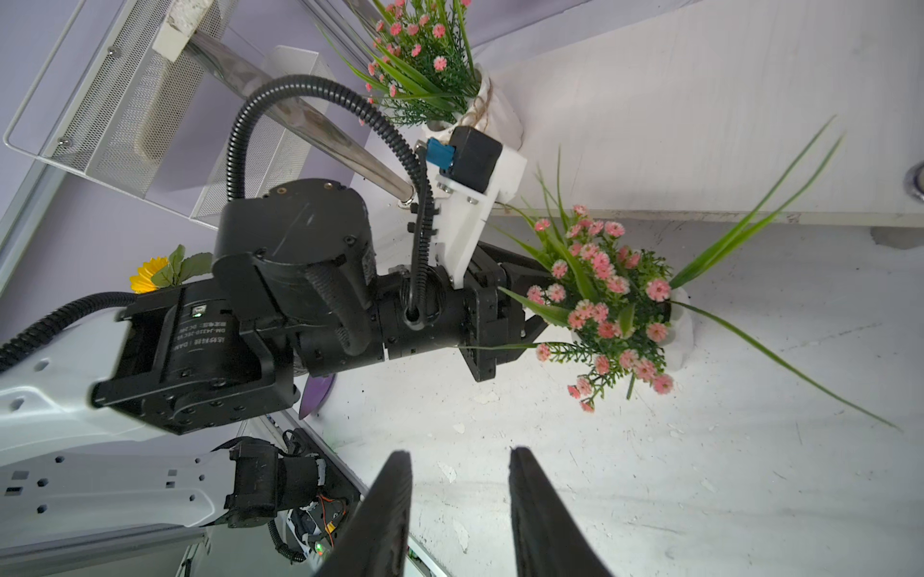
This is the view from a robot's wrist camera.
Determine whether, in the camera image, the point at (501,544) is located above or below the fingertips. Below
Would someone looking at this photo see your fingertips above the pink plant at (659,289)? No
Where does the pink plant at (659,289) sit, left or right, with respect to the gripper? Right
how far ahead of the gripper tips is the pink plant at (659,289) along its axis 8.9cm
